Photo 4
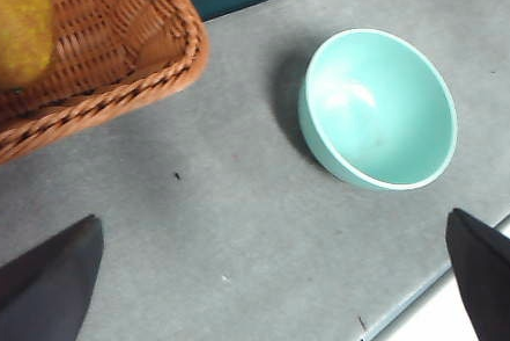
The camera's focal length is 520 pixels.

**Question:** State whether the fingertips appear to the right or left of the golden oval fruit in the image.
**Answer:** Right.

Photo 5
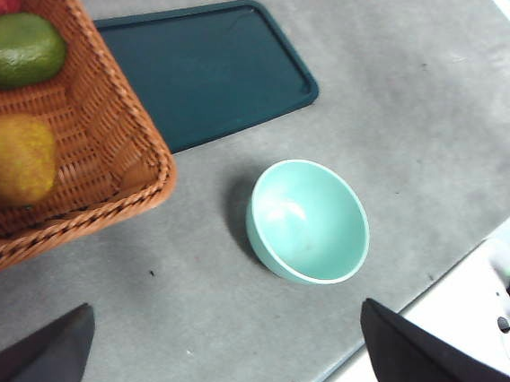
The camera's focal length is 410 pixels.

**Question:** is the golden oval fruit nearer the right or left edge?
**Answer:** Left.

